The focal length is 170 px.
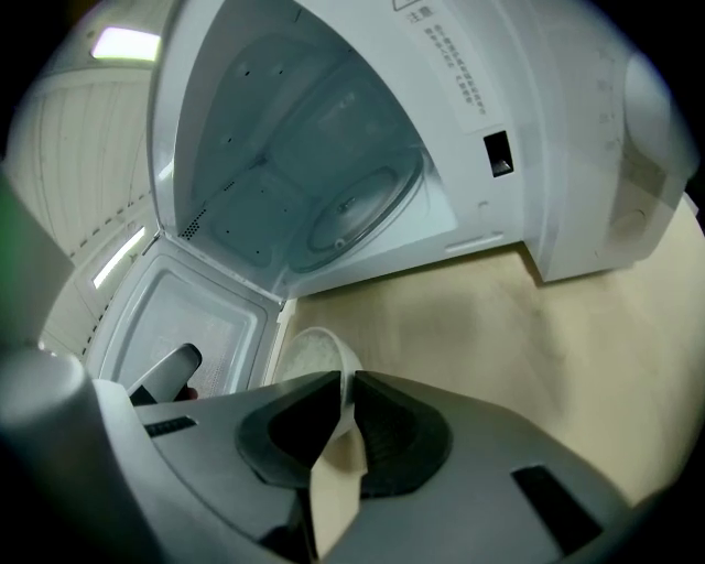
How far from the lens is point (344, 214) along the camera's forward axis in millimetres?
237

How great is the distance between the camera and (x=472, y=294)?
11.5cm

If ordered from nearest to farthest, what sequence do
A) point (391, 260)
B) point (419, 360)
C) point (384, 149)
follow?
1. point (419, 360)
2. point (391, 260)
3. point (384, 149)

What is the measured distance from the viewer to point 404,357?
0.129 m

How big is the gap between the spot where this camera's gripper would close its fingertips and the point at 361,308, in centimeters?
8.9

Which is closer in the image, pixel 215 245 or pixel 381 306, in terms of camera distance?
pixel 381 306

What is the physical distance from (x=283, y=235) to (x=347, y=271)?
22.7 cm

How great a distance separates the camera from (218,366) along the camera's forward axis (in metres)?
0.194

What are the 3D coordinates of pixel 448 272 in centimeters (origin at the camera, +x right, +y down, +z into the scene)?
(8.9, -1.4, 13.6)

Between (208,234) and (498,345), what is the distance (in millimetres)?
365

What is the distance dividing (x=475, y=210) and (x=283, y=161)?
390 mm

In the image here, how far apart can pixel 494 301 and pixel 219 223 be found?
1.202ft

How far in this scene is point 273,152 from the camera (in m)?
0.285

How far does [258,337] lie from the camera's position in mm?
248

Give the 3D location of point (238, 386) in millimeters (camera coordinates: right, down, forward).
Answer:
(-161, 142, 197)

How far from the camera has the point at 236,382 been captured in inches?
7.79

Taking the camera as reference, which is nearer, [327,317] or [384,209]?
[384,209]

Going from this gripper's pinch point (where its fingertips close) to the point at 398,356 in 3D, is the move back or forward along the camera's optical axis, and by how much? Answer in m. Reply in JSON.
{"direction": "forward", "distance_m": 0.027}

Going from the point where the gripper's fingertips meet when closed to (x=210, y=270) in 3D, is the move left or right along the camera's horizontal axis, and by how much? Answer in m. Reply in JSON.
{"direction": "left", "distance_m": 0.204}

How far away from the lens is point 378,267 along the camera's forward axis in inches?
6.14

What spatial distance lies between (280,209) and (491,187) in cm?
37.7

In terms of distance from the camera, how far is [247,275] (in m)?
0.252

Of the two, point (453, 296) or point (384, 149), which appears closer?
point (453, 296)

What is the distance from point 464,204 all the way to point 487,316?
0.079 m

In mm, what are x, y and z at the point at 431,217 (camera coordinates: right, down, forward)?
(65, -56, 118)

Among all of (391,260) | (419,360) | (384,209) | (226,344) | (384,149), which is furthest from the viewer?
(384,149)

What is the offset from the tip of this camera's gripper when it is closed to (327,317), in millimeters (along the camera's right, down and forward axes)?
(-22, -13, 117)
